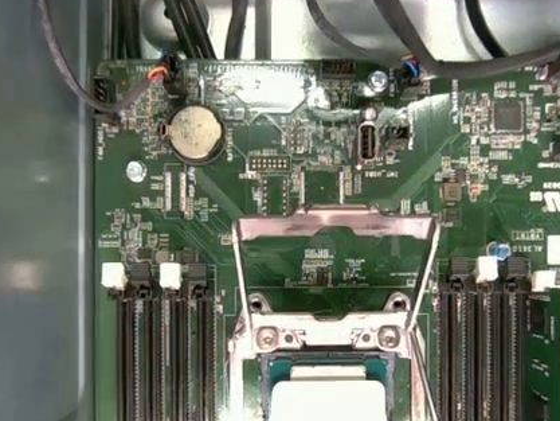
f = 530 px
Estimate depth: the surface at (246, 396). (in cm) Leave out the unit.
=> 20.1
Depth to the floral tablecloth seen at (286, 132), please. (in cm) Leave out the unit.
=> not in the image
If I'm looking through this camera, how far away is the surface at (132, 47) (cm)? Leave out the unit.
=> 23.1
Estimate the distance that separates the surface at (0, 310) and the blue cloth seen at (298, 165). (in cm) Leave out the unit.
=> not visible
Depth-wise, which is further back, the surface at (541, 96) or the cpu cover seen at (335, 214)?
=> surface at (541, 96)
